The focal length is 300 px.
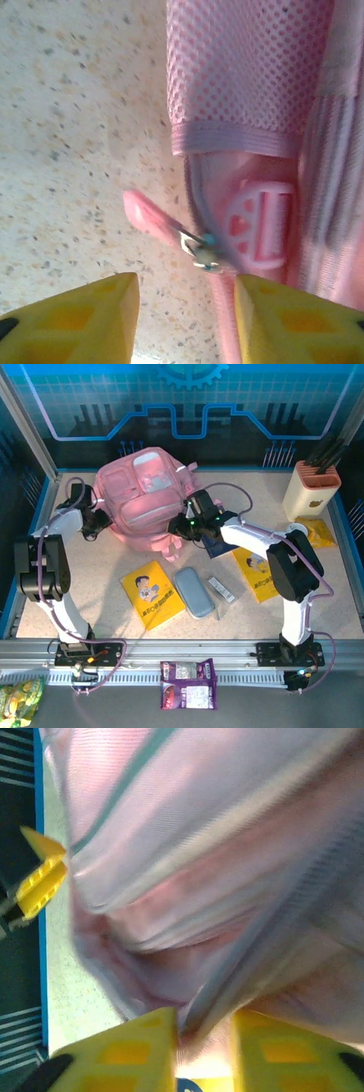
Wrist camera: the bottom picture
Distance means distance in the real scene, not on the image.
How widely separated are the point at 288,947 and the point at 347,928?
2.6 centimetres

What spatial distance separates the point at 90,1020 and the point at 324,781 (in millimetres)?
408

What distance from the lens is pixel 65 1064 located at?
6.2cm

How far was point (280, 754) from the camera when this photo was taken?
0.112 metres

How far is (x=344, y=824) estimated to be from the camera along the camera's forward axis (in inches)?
4.17

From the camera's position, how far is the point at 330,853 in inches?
4.17

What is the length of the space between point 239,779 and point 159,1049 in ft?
0.352

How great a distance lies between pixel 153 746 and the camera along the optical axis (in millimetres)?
154

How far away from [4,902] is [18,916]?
47mm

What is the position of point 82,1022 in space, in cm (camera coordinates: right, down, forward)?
(-14.5, 16.4, 43.7)

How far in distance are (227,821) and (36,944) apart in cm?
57.6

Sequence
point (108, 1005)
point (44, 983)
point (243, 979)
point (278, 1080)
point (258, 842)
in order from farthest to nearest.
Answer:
point (44, 983)
point (108, 1005)
point (258, 842)
point (243, 979)
point (278, 1080)

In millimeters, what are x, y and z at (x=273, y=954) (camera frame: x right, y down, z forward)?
(33, 16, 106)

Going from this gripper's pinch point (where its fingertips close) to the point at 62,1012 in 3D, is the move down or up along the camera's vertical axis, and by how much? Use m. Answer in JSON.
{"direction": "down", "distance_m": 0.133}

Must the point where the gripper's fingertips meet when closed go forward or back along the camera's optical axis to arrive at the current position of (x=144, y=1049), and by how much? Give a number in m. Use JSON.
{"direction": "back", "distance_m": 0.024}

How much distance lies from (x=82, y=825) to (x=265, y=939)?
0.146 metres

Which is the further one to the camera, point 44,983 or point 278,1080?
point 44,983

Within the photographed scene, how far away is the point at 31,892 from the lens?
28.2cm

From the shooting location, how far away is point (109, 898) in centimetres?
18.1

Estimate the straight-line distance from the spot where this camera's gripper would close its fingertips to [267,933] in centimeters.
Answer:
3.9

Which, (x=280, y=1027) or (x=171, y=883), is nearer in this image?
(x=280, y=1027)

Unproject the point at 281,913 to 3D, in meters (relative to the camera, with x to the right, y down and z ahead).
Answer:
(0.037, 0.001, 0.109)

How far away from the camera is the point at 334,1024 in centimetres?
10.7

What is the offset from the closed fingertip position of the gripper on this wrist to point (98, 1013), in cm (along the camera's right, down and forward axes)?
(-11.7, 10.1, 30.3)

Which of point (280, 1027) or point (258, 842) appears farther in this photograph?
point (258, 842)

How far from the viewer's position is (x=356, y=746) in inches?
4.12

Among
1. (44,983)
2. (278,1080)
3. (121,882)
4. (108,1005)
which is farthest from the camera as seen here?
(44,983)
